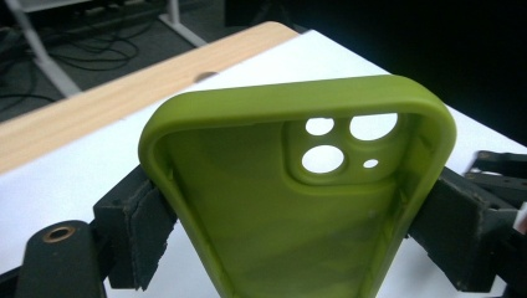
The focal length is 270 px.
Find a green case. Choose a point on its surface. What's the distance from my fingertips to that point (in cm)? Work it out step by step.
Where the fingertips would meet: pixel (286, 167), depth ≈ 11.4 cm
Green case: pixel (295, 230), depth ≈ 9.3 cm
Forward = object depth − fingertip depth = 9.3 − 11.4 = -2.1 cm
Right of the fingertips ≈ 0.1 cm
Down from the fingertips ≈ 2.1 cm
Distance = √(forward² + right² + down²) = √((-2.1)² + 0.1² + 2.1²) = 3.0 cm
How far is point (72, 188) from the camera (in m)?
0.261
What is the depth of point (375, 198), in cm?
8.5
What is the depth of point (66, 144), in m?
0.317
